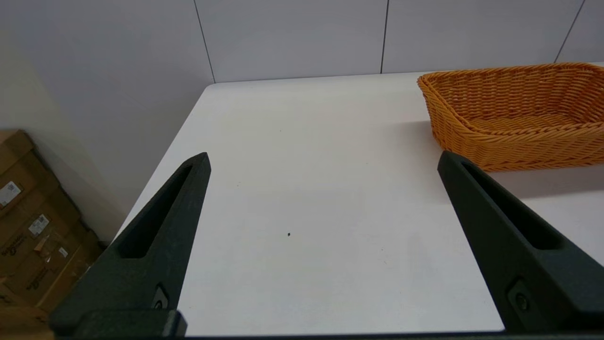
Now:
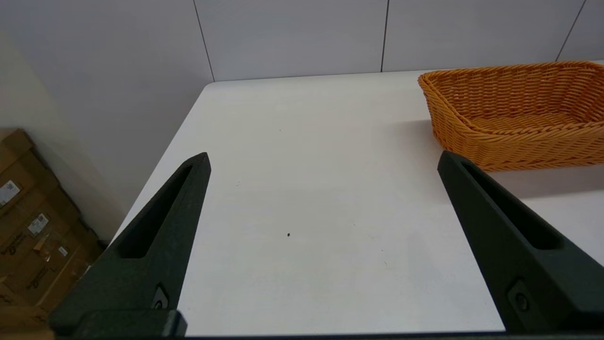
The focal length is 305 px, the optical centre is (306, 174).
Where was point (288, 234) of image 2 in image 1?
[288, 233]
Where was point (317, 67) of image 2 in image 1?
[317, 68]
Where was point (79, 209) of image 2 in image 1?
[80, 210]
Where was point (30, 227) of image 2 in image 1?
[31, 228]
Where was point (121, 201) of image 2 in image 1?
[122, 202]
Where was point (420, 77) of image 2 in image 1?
[419, 78]
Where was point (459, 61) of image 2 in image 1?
[458, 62]
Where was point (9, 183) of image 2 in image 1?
[10, 184]
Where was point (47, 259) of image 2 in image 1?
[47, 259]
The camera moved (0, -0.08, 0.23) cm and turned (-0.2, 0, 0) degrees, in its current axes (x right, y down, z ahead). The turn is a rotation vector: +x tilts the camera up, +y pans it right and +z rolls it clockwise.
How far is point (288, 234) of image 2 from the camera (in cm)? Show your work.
Match in image 1: (288, 233)
Lens distortion: small
With the camera's turn undone = (288, 233) rotated by (0.2, 0, 0) degrees = (288, 232)
Shift in y = 232 - 234 = -2 px, too small to triangulate
Estimated depth ≈ 36.5 cm
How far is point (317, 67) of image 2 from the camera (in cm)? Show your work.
Match in image 1: (317, 68)
Lens distortion: small
With the camera's turn undone = (317, 68) rotated by (0.2, 0, 0) degrees = (317, 67)
Shift in x = 317 - 317 = 0 px, too small to triangulate
Estimated depth ≈ 68.7 cm
